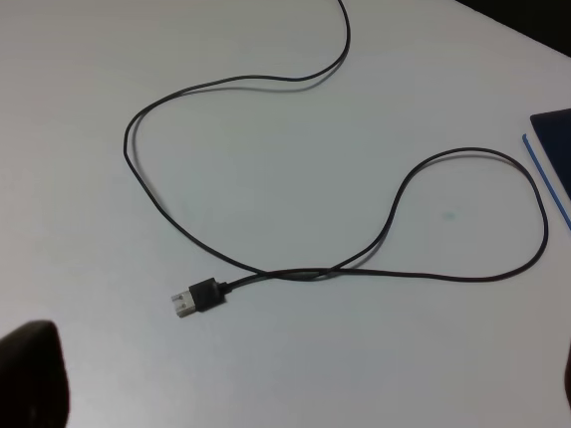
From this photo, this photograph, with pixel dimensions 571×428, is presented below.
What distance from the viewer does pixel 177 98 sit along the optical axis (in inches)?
18.15

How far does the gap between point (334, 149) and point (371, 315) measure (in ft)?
0.423

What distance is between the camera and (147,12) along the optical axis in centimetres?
51.5

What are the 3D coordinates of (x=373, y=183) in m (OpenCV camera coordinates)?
(0.060, -0.021, 0.412)

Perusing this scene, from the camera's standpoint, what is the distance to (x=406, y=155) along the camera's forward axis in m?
0.426

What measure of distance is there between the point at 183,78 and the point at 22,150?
0.129 meters

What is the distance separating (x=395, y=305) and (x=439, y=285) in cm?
3.2

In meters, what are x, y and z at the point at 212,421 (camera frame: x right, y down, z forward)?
(-0.038, 0.110, 0.323)

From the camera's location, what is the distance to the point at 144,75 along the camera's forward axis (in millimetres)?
475

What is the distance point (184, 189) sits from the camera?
412mm

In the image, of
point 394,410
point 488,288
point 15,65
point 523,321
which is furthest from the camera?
point 15,65

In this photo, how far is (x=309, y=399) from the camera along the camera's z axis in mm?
330

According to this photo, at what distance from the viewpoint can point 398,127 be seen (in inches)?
17.34

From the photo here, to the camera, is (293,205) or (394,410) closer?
(394,410)

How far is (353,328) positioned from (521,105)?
22.4 cm

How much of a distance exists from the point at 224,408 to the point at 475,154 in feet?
0.795

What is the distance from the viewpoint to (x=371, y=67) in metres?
0.476

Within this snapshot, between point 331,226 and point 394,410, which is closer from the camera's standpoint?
point 394,410

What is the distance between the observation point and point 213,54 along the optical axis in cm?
48.7

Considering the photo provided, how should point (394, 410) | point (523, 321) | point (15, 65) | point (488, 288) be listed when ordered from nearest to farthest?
1. point (523, 321)
2. point (394, 410)
3. point (488, 288)
4. point (15, 65)

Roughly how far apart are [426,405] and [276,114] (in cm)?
23.0

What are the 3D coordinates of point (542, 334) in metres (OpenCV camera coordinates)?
(0.045, 0.021, 0.107)

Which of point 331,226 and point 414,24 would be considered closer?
point 331,226
